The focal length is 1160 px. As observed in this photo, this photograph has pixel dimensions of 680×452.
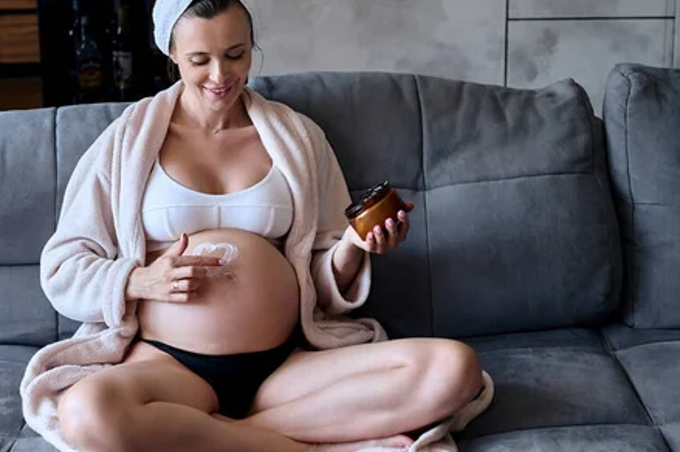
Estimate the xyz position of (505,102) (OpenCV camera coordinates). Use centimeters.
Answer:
(34, -25, 238)

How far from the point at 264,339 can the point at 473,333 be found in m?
0.50

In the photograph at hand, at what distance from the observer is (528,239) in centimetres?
227

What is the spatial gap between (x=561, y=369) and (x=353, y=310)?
402mm

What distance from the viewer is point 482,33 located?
3437 millimetres

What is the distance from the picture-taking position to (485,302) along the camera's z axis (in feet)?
7.44

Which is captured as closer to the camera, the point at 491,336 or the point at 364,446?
the point at 364,446

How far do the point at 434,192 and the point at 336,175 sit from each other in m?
0.23

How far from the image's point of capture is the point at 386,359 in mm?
1896

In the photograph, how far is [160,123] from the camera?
2124mm

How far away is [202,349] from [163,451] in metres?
0.26

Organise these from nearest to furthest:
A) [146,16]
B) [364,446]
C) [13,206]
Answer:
[364,446]
[13,206]
[146,16]

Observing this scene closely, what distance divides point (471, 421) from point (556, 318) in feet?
1.46

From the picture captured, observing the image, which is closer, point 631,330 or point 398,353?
point 398,353

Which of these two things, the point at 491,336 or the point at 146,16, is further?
the point at 146,16

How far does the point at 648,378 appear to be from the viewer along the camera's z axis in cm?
209

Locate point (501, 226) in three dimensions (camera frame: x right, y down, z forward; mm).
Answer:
(316, 2, 2268)

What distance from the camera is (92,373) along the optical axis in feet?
6.29

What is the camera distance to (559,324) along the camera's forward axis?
2321 mm

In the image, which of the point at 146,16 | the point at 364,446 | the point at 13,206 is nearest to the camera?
the point at 364,446

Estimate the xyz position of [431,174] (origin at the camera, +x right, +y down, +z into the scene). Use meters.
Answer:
(0.18, -0.10, 2.32)

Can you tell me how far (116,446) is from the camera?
5.57 feet

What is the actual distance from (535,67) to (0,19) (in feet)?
11.5
